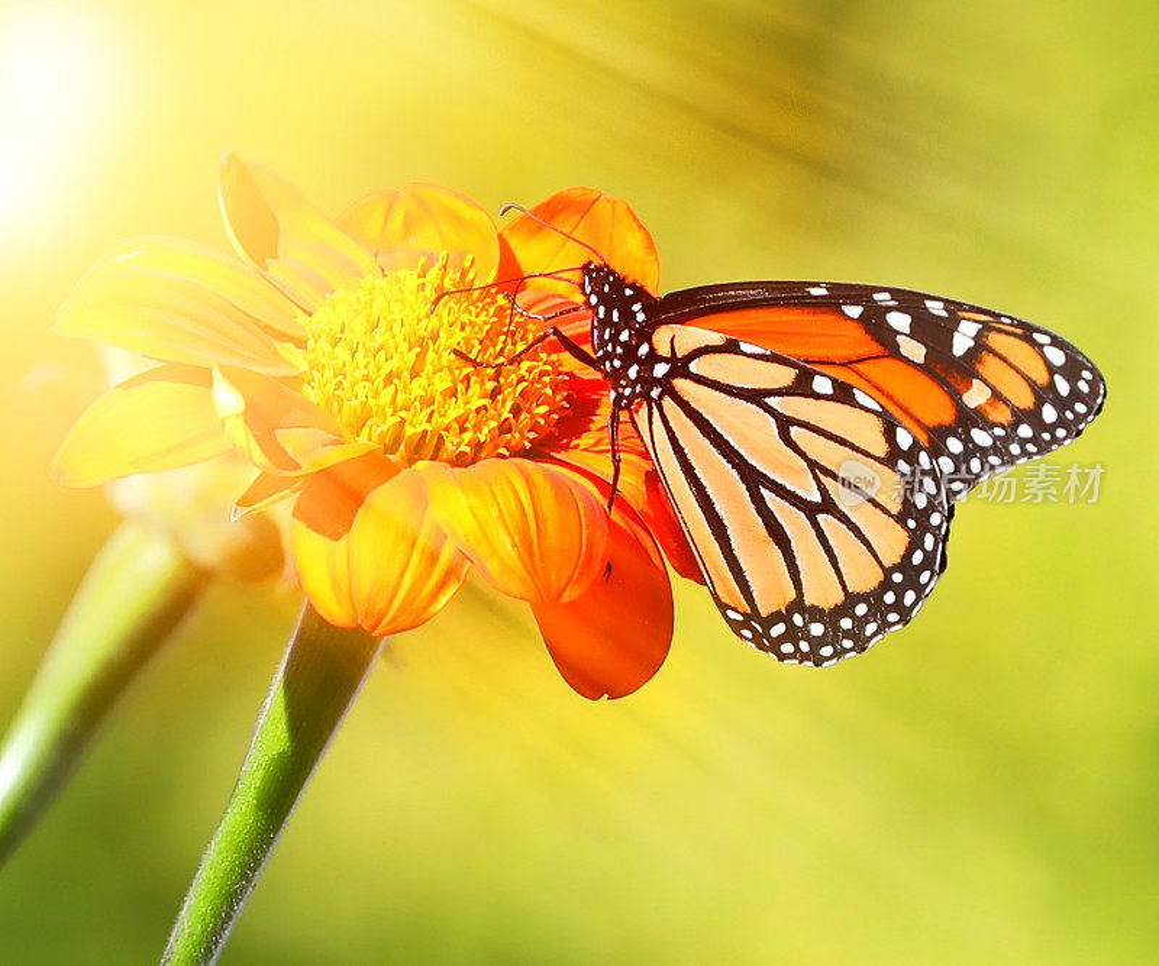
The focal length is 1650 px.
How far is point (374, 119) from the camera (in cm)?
17.2
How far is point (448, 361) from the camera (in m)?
0.153
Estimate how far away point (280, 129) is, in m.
0.166
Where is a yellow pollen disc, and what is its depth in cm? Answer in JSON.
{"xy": [425, 371], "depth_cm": 15.1}
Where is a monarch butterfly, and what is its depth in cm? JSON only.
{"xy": [822, 436], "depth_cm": 17.6}
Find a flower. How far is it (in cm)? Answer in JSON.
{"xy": [393, 407], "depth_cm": 14.9}
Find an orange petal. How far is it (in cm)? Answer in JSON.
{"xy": [178, 307], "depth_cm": 14.7}
